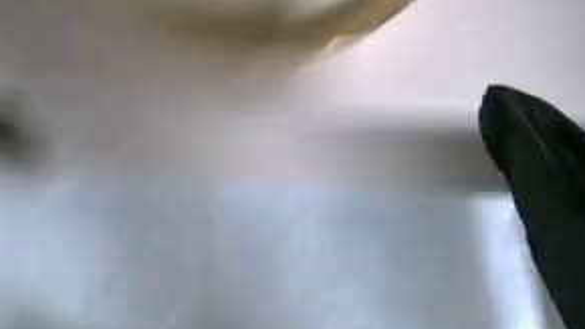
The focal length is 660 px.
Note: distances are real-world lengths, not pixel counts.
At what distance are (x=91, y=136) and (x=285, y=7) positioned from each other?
0.319 ft

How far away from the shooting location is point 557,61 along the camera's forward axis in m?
0.26

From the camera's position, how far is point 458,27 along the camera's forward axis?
26.7 cm

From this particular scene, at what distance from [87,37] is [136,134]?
47mm

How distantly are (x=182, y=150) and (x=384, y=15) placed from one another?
0.10m

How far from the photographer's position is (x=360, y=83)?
0.872 ft

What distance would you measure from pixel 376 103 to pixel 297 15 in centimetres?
4.9

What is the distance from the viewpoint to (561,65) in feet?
0.86

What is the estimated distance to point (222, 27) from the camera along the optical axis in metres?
0.27

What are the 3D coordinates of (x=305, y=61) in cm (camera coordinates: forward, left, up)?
(26.9, -0.5, 4.2)

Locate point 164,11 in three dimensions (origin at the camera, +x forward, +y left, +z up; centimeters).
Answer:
(27.3, 5.4, 6.5)

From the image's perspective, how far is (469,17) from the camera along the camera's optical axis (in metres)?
0.27

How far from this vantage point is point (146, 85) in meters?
0.27

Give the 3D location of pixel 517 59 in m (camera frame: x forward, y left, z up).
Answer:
(0.264, -0.084, 0.040)

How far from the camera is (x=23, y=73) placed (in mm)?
267

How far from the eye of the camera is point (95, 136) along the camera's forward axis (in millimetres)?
269
